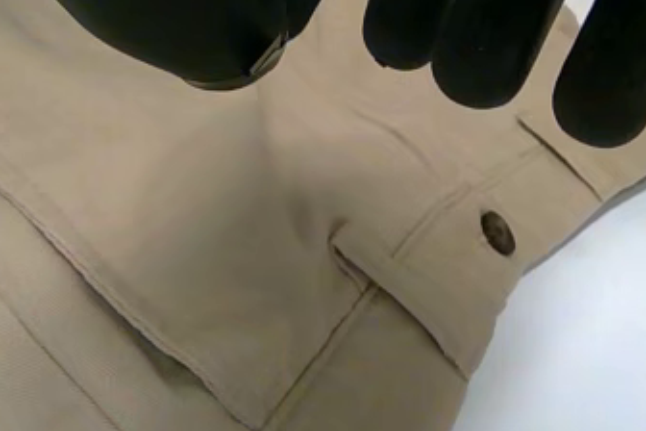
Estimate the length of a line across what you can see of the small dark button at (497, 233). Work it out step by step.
Physical size: about 2.1 cm
Edge pixels: (486, 210), (508, 254)
Size in pixels = sqrt((508 - 486)^2 + (254 - 210)^2) = 49 px
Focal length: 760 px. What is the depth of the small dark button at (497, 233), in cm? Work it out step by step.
Distance from the camera = focal length * physical size / size in pixels = 760 * 2.1 / 49 = 32.6 cm
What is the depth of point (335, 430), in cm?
21.6
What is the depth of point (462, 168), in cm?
33.3
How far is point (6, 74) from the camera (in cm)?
25.4
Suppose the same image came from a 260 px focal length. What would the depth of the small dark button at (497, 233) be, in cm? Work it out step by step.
Distance from the camera = focal length * physical size / size in pixels = 260 * 2.1 / 49 = 11.1 cm
